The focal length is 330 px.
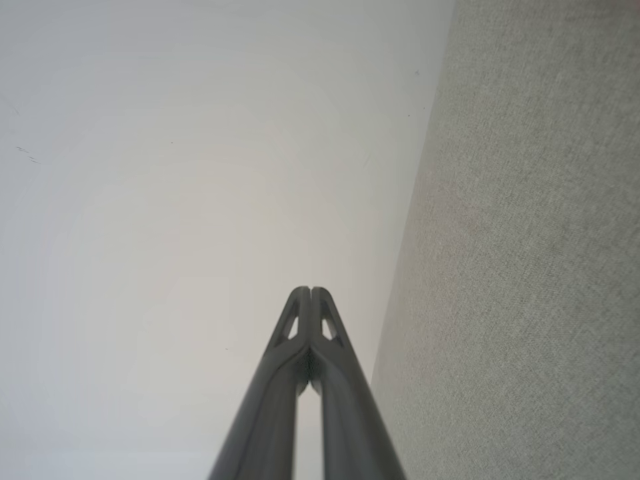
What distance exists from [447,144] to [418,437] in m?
0.290

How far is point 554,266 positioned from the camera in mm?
161

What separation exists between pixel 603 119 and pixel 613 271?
0.062m

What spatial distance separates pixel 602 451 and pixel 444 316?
0.147 m

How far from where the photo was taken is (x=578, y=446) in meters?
0.147

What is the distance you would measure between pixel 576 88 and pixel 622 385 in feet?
0.416

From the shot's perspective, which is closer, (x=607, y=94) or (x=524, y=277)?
(x=607, y=94)

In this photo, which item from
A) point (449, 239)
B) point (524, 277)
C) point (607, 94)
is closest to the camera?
point (607, 94)

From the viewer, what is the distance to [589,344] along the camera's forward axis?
0.142m

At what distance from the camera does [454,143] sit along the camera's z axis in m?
0.271

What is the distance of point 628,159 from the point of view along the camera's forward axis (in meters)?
0.125

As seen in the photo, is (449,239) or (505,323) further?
(449,239)

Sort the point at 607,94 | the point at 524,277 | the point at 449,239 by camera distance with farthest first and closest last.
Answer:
the point at 449,239 > the point at 524,277 > the point at 607,94

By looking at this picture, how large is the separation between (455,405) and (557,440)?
0.103m

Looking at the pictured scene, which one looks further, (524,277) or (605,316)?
(524,277)

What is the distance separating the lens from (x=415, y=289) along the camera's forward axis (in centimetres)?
35.9

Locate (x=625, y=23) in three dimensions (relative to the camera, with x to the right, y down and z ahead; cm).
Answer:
(11.8, -8.4, 12.5)

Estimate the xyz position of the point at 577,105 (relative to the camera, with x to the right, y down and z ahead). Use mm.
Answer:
(116, -60, 149)

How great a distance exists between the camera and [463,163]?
25.3 cm

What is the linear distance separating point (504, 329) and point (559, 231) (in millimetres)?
70

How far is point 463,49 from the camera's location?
0.877 feet

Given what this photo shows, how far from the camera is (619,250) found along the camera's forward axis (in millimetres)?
129

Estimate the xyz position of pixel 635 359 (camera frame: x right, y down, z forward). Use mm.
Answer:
(118, 45, 122)
